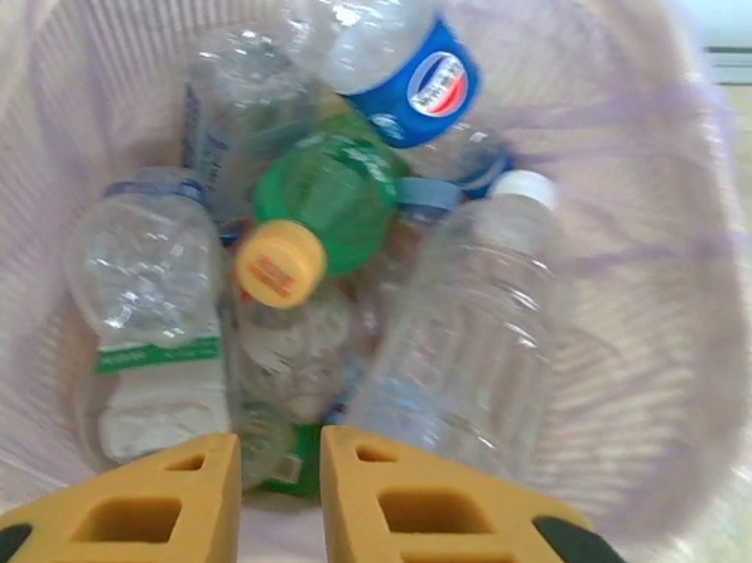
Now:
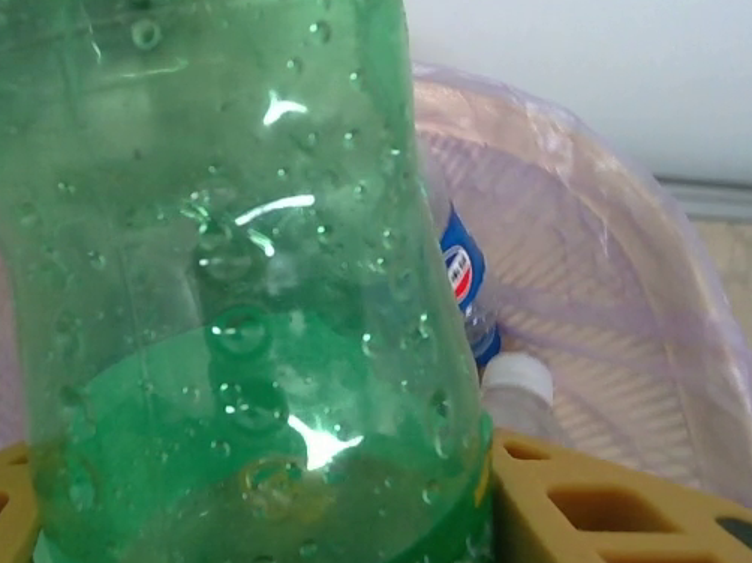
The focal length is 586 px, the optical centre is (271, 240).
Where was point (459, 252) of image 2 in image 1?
[447, 58]
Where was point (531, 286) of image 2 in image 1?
[536, 105]
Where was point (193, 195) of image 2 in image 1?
out of view
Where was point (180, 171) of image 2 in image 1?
out of view
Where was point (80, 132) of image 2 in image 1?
out of view
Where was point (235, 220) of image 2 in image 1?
out of view
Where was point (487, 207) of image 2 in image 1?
[489, 26]
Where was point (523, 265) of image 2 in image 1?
[528, 84]
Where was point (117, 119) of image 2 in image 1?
out of view
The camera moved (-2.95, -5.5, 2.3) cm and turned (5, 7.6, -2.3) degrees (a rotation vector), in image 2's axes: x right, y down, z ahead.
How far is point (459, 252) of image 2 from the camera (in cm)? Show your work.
In image 1: (447, 58)
Lens distortion: small
Corrected for the turn = (447, 58) rotated by (-5, -7.6, 2.3) degrees = (368, 123)
Parallax in y = 123 - 252 = -129 px
Pixels from centre = 123 - 240 = -117 px
Depth = (focal length * move down - pixels from centre * move ahead) / parallax = (586 * (-5.5) - (-117) * 2.3) / (-129) = (-3223 - (-269.1)) / (-129) = -2953.9 / (-129) = 22.9 cm
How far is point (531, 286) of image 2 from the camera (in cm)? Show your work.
In image 1: (536, 105)
Lens distortion: small
Corrected for the turn = (536, 105) rotated by (-5, -7.6, 2.3) degrees = (448, 172)
Parallax in y = 172 - 286 = -114 px
Pixels from centre = 172 - 240 = -68 px
Depth = (focal length * move down - pixels from centre * move ahead) / parallax = (586 * (-5.5) - (-68) * 2.3) / (-114) = (-3223 - (-156.4)) / (-114) = -3066.6 / (-114) = 26.9 cm
